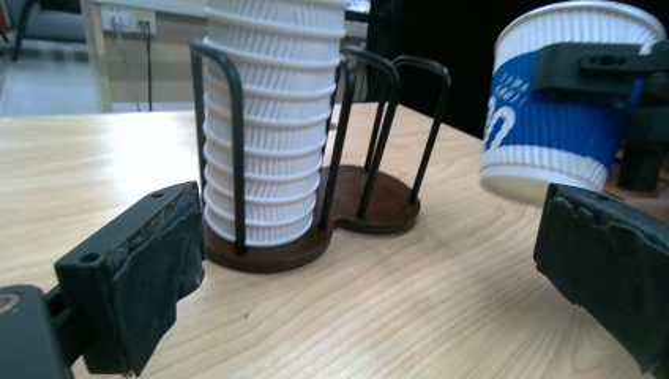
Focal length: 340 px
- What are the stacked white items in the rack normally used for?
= They are normally used for holding drinks.
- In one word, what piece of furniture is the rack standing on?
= Table
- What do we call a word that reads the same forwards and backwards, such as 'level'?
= A palindrome
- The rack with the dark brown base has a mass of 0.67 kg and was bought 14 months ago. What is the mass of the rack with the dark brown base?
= 0.67 kg
- camera to the held cup seen at (559,111) distance pls
I need it in inches.
= 6.4
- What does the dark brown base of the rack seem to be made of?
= It seems to be made of wood.
